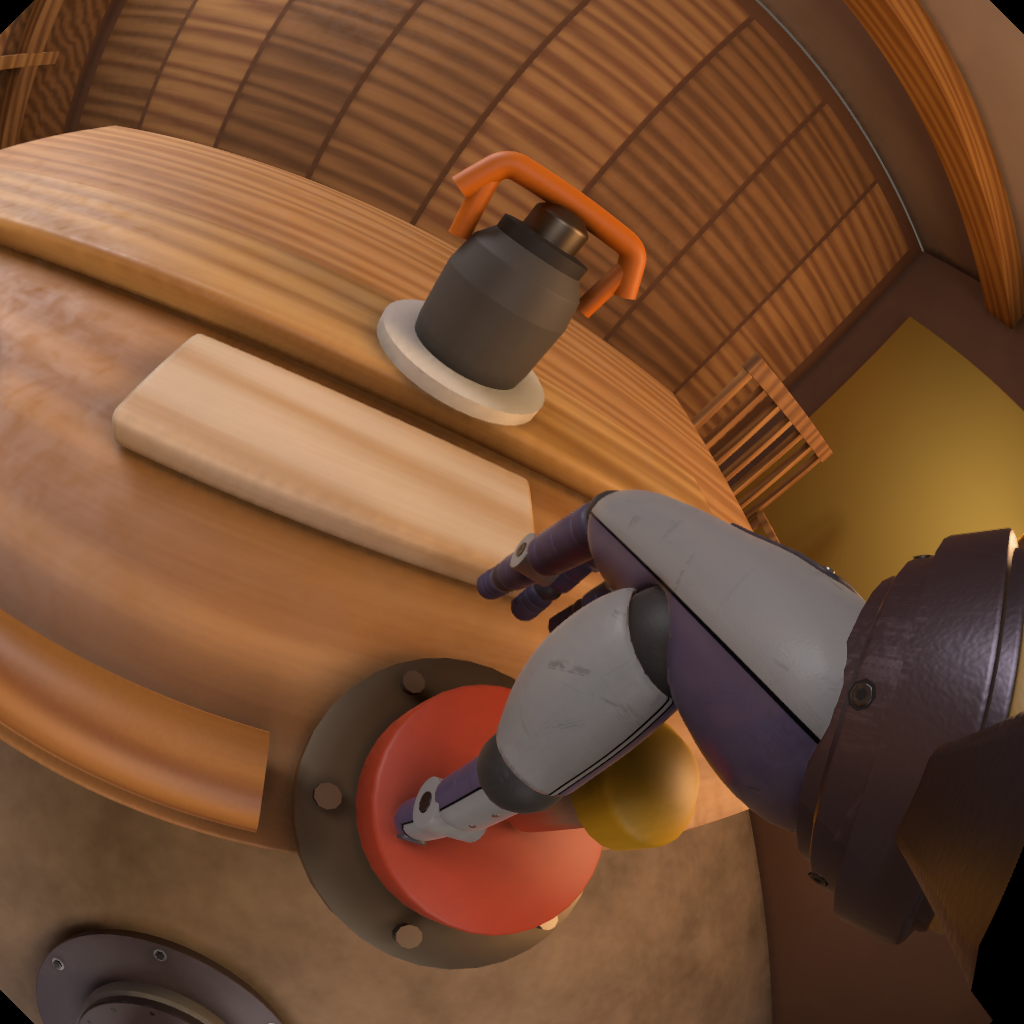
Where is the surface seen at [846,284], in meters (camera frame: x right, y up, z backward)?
(1.756, 1.194, -1.492)

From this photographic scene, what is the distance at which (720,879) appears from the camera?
3.389 ft

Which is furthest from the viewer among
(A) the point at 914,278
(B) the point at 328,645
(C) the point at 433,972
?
(A) the point at 914,278

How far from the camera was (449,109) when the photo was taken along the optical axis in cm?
104.4

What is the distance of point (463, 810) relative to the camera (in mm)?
95

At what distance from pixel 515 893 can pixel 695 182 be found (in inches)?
79.97

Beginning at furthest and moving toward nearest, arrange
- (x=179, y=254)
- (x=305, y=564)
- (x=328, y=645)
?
(x=179, y=254)
(x=305, y=564)
(x=328, y=645)

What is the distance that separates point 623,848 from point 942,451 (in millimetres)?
2066

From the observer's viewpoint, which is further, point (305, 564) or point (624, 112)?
point (624, 112)

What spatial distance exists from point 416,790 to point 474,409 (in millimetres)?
284

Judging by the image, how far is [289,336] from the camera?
0.29 metres

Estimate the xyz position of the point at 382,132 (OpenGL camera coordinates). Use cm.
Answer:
(-48.9, 143.4, -108.3)

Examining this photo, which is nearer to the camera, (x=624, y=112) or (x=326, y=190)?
(x=326, y=190)

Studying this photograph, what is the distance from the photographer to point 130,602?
0.14 m

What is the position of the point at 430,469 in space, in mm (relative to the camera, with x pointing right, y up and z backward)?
(-56, 29, -287)

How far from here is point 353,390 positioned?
0.34 m

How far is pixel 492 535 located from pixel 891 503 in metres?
1.91

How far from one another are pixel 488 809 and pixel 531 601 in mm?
126

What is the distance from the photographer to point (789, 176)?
1152mm

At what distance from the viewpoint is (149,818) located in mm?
436

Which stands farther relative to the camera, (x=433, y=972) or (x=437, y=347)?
(x=433, y=972)

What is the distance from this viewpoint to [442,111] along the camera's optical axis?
1047 millimetres

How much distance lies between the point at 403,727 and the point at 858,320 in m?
2.74
